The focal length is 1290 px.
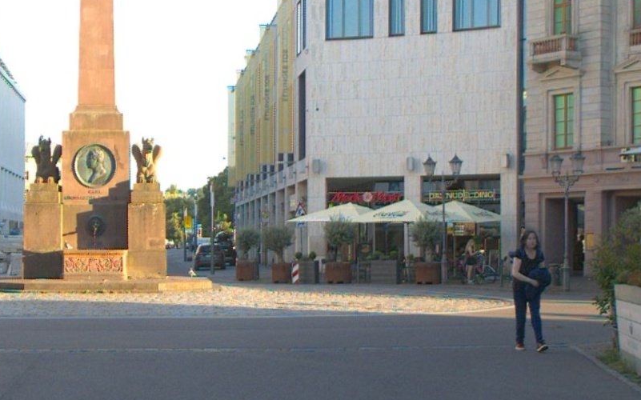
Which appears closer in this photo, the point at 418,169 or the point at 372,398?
the point at 372,398

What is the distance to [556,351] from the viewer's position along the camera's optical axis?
17900 millimetres

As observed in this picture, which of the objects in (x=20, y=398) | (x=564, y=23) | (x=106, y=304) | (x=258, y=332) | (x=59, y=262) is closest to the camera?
(x=20, y=398)

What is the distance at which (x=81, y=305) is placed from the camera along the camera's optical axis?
25.6 m

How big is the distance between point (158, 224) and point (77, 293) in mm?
3417

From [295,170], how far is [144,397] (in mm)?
53567

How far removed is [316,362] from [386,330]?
206 inches

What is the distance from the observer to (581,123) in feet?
175

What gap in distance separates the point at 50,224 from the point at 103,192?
63.9 inches

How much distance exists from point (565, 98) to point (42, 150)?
27.5 meters

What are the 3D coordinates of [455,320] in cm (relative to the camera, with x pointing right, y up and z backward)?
(246, -210, -2406)

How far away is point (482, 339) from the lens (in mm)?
19775

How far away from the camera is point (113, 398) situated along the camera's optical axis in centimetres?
1199

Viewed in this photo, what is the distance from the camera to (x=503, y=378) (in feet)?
47.7

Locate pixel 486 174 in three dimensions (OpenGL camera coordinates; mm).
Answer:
(7231, 1085, -57782)

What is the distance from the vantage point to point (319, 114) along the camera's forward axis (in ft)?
197

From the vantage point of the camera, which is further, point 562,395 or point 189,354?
point 189,354

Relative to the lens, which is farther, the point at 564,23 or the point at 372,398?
the point at 564,23

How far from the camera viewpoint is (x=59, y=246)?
31.9 metres

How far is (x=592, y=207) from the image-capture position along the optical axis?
173 ft

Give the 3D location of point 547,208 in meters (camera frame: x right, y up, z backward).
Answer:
(9.35, -0.34, -54.99)

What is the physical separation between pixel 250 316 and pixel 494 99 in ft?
115

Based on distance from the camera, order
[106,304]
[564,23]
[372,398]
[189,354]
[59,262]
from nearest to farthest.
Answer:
[372,398] → [189,354] → [106,304] → [59,262] → [564,23]
